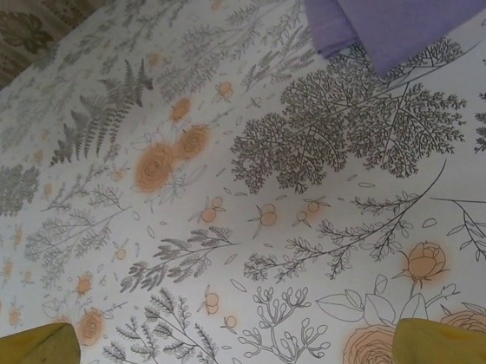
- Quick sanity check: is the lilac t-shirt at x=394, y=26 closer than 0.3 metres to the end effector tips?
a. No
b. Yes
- b.
